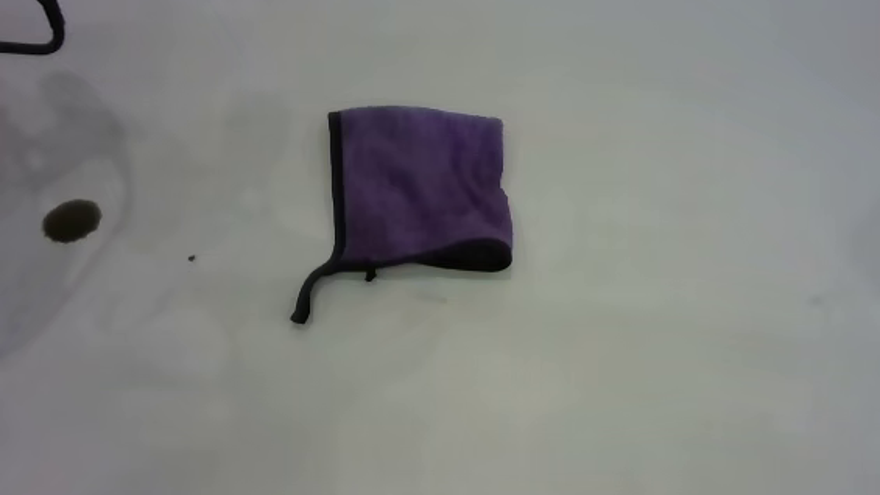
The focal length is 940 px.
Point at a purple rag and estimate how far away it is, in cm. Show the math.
Location: (421, 198)
Edge pixels: (334, 215), (510, 215)
Span in pixels = 510 - 334 = 176 px
Real span ≈ 10.7 cm
Distance from the camera = focal length * real span / span in pixels = 940 * 10.7 / 176 = 57.1 cm
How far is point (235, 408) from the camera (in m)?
0.516
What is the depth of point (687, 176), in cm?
60.7
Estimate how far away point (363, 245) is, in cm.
56.0
